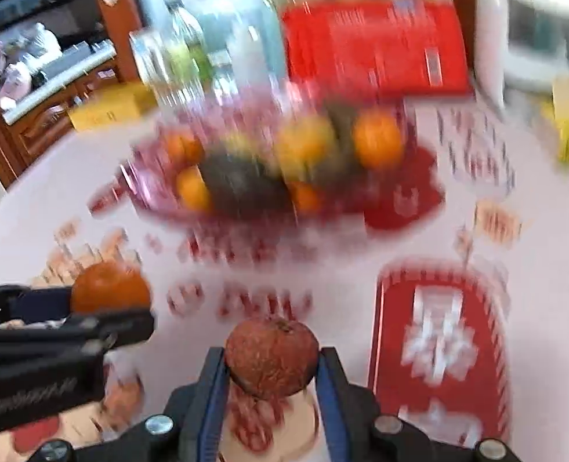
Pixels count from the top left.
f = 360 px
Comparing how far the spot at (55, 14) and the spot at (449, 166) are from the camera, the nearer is the spot at (449, 166).
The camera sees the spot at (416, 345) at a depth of 21.9 cm.
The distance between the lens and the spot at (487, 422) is 17.0 cm.
